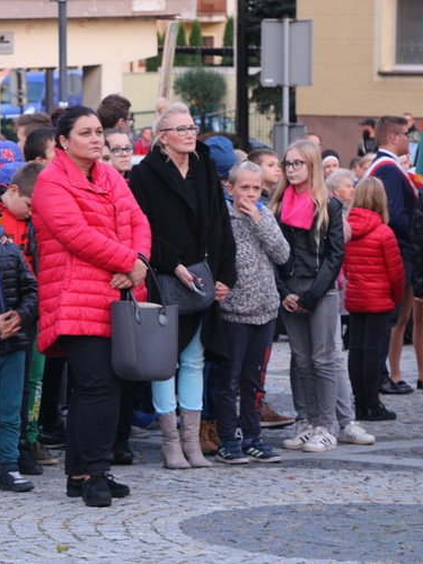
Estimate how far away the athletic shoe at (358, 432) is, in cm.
1676.9
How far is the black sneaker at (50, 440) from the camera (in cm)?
1645.9
